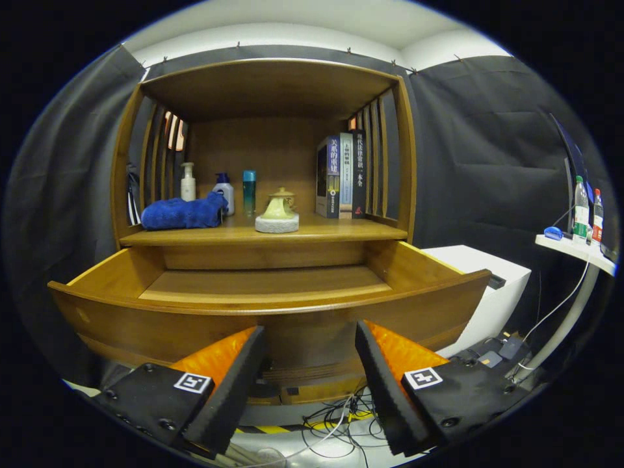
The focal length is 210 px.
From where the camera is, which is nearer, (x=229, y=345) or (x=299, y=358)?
(x=229, y=345)

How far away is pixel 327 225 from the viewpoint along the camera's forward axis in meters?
0.44

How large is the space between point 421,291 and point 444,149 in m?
1.41

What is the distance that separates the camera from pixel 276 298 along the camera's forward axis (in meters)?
0.35

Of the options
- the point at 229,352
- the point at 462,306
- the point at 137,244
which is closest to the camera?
the point at 229,352

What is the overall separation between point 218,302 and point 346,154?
1.593 feet

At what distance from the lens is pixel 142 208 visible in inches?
14.01

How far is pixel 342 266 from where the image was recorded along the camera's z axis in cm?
50.7

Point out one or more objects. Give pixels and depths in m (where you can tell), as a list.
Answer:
- countertop [342,231]: 0.372 m
- pale green teapot [279,207]: 0.367 m
- folded blue towel [182,212]: 0.356 m
- wooden drawer [101,318]
- white box [491,286]

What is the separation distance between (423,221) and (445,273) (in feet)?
3.88

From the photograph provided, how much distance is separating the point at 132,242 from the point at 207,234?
0.15 m

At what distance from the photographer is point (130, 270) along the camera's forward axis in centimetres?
27.5

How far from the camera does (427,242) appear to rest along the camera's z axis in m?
1.25

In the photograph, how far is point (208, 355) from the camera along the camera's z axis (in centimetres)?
8.7

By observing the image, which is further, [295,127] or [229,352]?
[295,127]

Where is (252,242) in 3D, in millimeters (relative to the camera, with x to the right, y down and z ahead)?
(-92, 14, 322)

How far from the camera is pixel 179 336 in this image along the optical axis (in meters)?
0.12

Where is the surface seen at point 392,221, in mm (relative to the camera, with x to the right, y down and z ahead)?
(171, -30, 427)
